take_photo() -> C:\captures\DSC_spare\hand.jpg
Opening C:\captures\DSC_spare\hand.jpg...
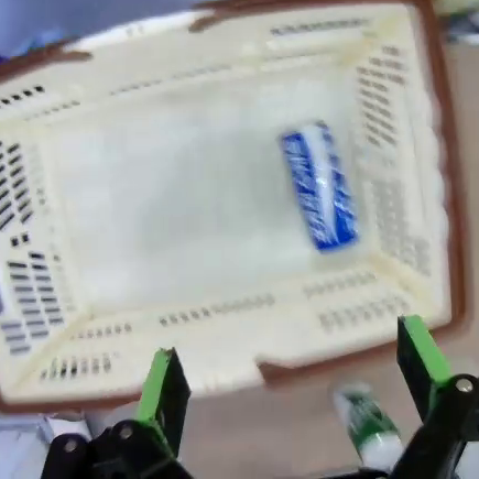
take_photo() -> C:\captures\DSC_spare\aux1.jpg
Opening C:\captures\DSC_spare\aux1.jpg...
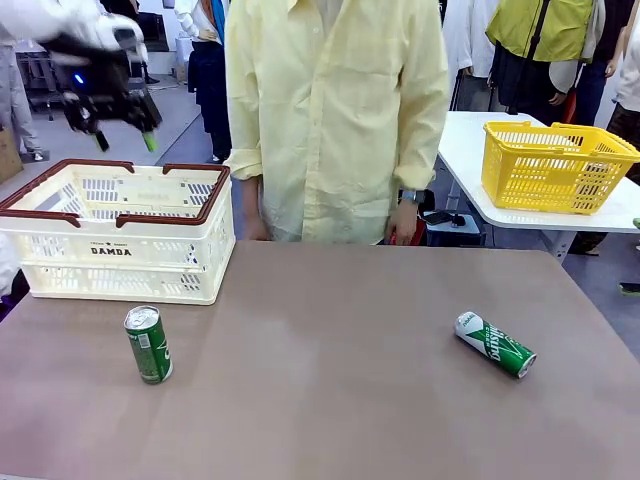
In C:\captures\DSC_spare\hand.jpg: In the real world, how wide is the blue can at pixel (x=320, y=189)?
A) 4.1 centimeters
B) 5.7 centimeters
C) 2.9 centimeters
B
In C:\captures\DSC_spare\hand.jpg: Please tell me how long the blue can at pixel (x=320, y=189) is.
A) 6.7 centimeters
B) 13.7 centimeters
B
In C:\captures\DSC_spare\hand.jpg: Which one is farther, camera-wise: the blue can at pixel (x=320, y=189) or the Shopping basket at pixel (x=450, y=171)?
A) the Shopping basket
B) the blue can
B
